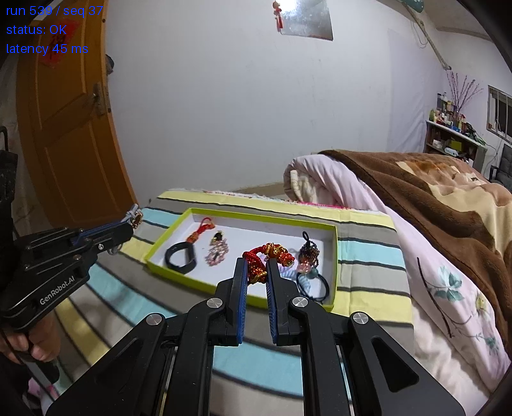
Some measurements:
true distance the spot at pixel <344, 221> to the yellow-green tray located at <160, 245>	342 mm.
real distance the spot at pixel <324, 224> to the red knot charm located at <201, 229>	220 mm.
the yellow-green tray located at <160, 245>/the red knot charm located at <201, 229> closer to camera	The yellow-green tray.
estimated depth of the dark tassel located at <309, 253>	281 mm.
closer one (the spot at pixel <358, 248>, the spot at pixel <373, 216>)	The spot at pixel <358, 248>.
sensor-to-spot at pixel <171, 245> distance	333 mm.
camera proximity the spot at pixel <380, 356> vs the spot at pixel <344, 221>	The spot at pixel <380, 356>.
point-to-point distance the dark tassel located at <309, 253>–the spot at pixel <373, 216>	189 mm.
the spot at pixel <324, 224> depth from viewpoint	310 mm.
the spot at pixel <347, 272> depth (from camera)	262 mm.
